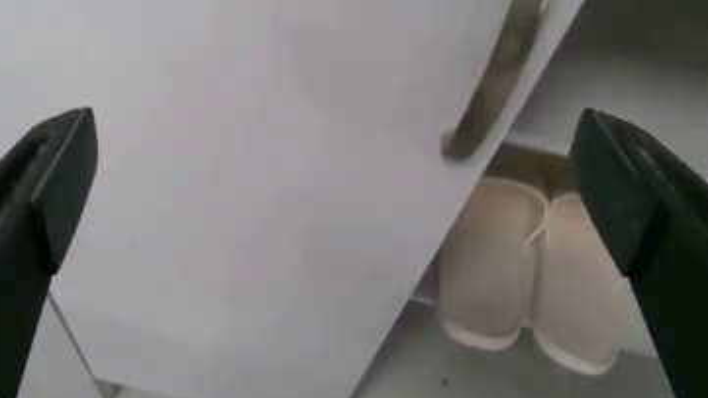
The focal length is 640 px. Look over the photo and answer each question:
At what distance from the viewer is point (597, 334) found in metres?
0.442

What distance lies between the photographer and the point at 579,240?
470 mm

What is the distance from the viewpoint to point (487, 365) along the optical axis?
0.644 meters

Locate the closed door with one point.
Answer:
(259, 26)

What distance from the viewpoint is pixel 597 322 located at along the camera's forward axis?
445 millimetres
